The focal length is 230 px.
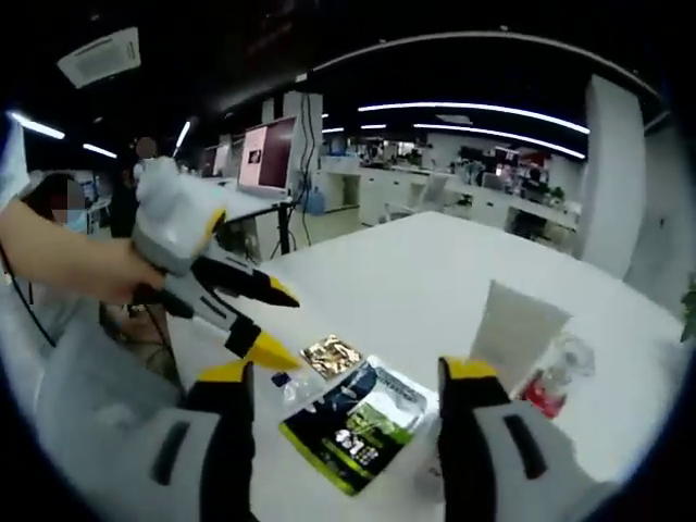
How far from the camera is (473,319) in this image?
1.167ft

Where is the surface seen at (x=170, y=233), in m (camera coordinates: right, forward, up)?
(-0.125, 0.126, 0.019)

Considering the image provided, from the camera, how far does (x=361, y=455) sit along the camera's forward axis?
164mm

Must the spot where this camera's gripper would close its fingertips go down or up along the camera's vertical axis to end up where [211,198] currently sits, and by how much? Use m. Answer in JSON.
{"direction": "up", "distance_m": 0.103}

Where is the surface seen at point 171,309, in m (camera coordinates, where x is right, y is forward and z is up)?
(-0.143, 0.143, -0.041)

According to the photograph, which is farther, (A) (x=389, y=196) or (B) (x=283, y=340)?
(A) (x=389, y=196)

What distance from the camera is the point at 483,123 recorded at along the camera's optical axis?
3854mm

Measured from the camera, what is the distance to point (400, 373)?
0.266 metres

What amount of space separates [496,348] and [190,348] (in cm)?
38.6

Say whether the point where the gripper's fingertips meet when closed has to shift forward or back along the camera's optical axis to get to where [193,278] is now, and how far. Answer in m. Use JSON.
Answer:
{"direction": "forward", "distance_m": 0.026}

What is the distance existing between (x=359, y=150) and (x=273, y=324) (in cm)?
546.0

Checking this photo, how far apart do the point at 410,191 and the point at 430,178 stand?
0.689 m

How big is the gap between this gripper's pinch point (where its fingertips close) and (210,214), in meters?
0.145

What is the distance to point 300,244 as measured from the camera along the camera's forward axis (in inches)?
96.47

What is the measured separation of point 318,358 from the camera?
0.292 meters

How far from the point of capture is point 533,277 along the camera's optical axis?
481mm

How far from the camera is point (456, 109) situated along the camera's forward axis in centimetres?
393.1

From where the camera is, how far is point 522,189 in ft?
8.639

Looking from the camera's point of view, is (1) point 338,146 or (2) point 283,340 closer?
(2) point 283,340

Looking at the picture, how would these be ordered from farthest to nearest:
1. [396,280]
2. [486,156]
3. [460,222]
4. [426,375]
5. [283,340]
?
[486,156] > [460,222] > [396,280] > [283,340] > [426,375]

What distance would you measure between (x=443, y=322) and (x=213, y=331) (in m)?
0.388

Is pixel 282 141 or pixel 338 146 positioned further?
pixel 338 146

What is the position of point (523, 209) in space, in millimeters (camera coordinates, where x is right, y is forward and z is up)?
(1683, 1640, 476)

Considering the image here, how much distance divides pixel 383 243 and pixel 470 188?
236.1cm

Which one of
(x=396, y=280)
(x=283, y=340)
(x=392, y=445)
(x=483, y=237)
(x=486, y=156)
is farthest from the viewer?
(x=486, y=156)

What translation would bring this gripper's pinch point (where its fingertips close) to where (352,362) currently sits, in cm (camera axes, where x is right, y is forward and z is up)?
(-0.2, 15.8, -8.4)

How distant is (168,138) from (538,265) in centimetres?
509.7
